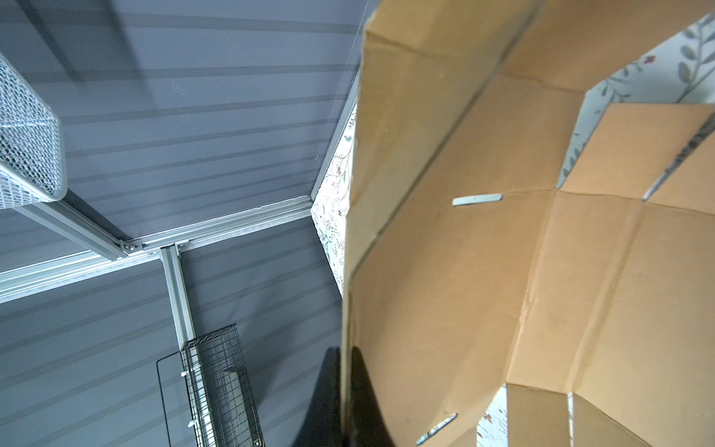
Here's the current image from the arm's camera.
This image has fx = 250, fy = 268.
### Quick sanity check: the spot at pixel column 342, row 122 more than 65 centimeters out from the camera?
no

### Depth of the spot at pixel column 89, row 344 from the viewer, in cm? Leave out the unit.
51.8

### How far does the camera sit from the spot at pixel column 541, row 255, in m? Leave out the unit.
0.186

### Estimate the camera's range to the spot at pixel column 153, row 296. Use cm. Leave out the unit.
58.0

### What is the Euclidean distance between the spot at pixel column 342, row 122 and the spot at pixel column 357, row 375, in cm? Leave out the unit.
42.9

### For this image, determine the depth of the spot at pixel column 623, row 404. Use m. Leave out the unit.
0.168

